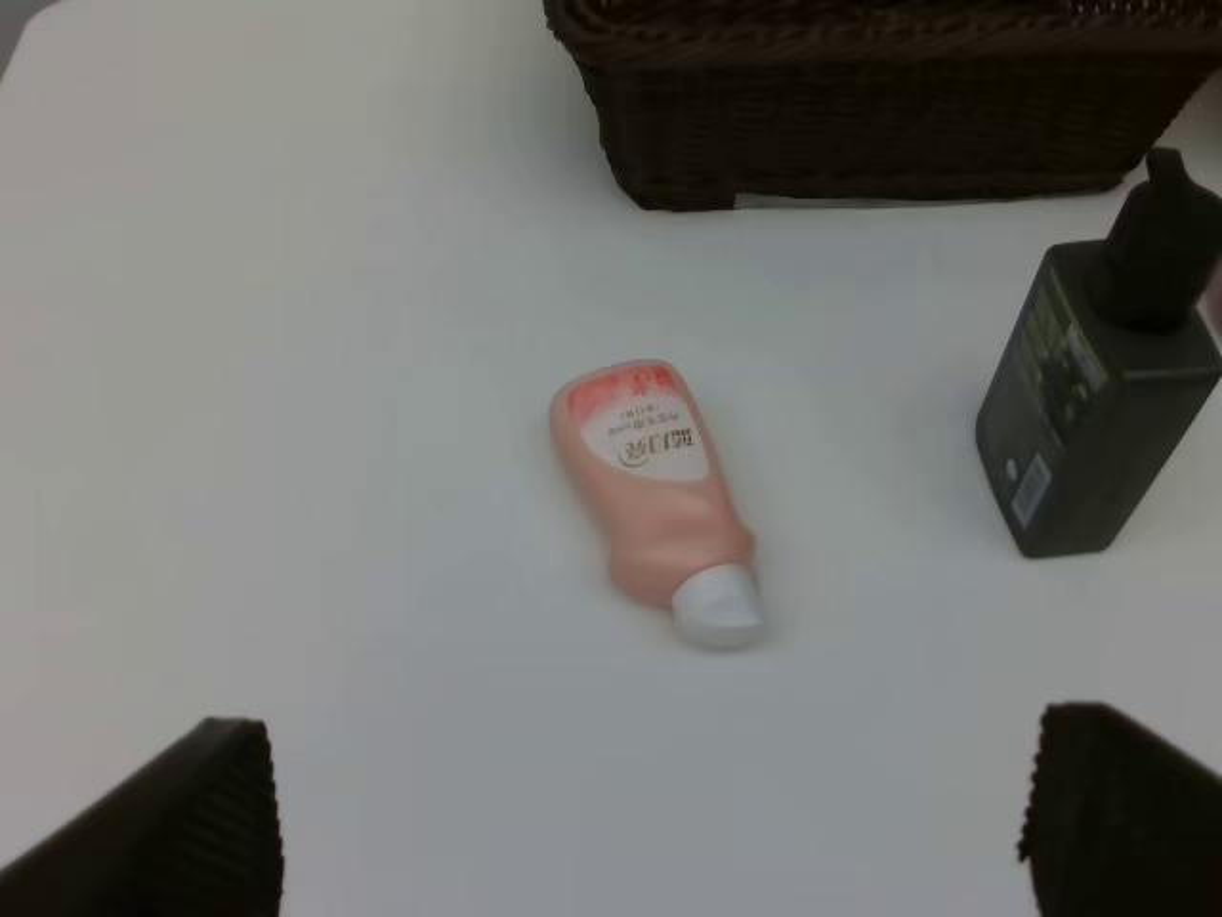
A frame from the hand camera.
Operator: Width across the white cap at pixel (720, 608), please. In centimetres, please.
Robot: Best guess: 2.8 cm.
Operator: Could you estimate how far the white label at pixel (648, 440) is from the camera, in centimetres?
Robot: About 41.4 cm from the camera.
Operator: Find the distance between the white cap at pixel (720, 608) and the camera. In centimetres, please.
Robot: 37.9 cm.
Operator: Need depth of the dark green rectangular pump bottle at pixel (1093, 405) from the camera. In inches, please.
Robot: Close to 14.0 in.
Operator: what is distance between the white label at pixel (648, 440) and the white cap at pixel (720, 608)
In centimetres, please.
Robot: My estimate is 7.0 cm.
